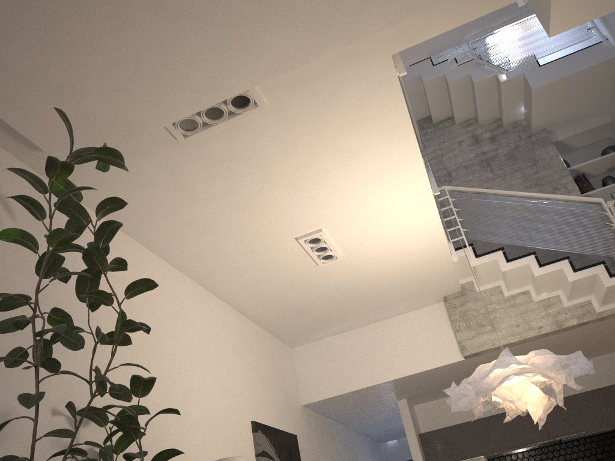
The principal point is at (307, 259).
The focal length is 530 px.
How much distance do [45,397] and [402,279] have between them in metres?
4.16

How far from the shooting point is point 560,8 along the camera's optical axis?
351cm

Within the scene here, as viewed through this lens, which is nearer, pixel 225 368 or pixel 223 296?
pixel 225 368

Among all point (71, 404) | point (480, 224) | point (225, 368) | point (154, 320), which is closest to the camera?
point (71, 404)

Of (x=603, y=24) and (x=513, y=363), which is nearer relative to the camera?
(x=513, y=363)

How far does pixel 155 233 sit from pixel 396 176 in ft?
6.88

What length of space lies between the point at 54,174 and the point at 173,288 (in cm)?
266

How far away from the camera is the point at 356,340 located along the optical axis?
288 inches

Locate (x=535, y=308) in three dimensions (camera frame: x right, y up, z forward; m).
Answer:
(2.77, -0.60, 6.46)

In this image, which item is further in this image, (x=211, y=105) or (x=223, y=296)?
(x=223, y=296)

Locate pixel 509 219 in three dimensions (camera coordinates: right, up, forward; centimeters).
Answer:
(232, 46, 610)

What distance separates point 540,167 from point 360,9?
5.18m

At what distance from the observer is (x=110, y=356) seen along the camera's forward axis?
3754mm

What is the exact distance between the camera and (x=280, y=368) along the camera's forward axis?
6894mm

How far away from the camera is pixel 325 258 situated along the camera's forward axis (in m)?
5.43

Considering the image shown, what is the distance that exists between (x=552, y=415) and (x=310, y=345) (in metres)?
3.54

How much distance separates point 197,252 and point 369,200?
1641mm

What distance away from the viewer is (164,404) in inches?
165

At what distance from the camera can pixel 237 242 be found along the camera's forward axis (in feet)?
16.1

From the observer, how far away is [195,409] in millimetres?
4595

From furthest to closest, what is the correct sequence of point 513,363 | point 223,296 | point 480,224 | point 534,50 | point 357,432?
point 357,432 → point 534,50 → point 480,224 → point 223,296 → point 513,363

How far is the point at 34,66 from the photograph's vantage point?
2816 millimetres

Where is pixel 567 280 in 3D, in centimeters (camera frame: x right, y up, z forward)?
(290, -23, 595)
